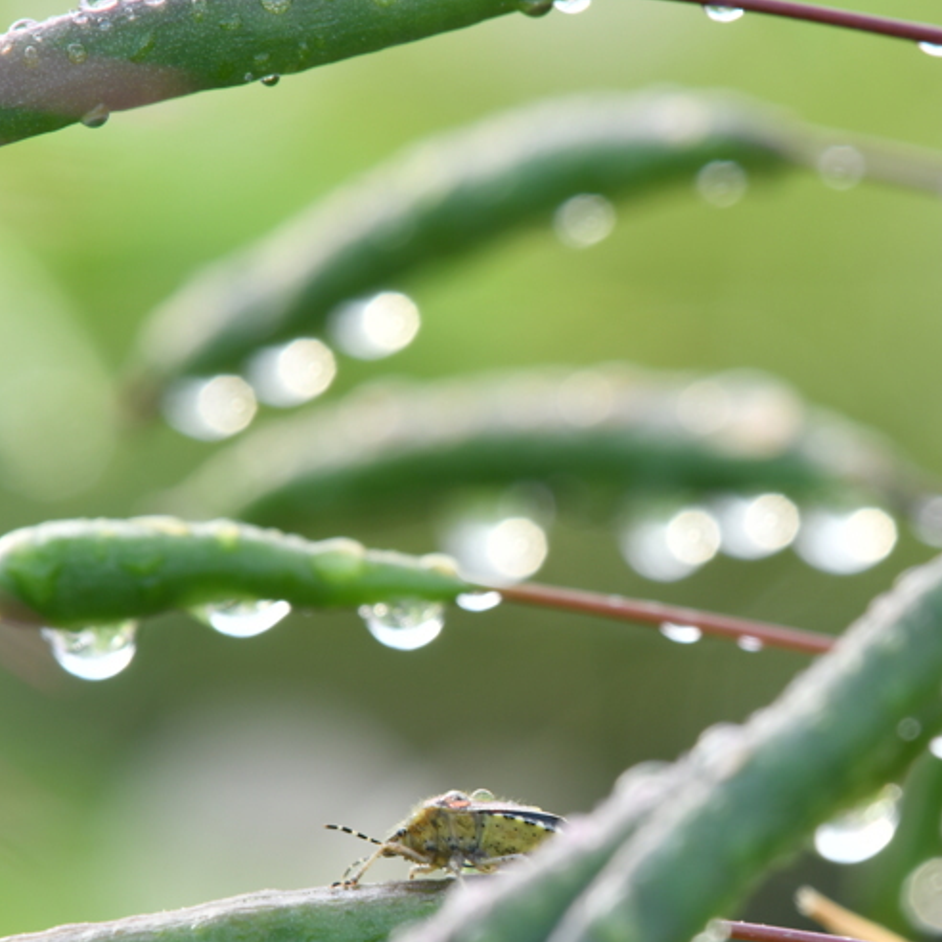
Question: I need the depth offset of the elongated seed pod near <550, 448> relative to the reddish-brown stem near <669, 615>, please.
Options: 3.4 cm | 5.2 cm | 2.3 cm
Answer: 2.3 cm

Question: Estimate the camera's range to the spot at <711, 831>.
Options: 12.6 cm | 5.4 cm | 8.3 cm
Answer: 5.4 cm

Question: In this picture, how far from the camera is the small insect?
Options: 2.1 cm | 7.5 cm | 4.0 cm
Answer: 7.5 cm

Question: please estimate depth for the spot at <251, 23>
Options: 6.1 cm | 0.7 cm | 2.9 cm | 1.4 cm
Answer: 6.1 cm

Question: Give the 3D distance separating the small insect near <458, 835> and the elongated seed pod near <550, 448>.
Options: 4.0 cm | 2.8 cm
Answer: 2.8 cm

